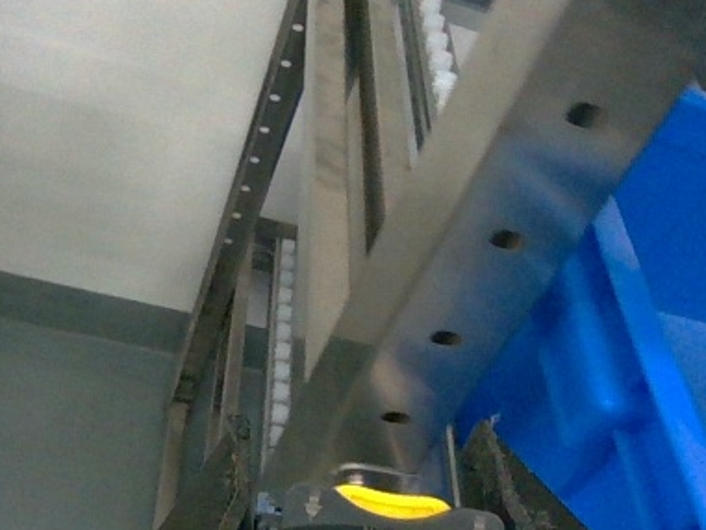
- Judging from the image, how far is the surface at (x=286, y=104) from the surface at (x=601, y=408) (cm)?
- Around 70.3 cm, point to point.
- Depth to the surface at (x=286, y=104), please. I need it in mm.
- Around 885 mm.
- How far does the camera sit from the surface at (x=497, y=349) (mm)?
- 290 mm or so.
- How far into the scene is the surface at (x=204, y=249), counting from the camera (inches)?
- It's about 49.0 in away.
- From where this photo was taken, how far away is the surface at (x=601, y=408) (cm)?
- Depth: 24.2 cm.
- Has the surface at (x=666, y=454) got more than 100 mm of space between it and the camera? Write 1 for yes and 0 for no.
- 1
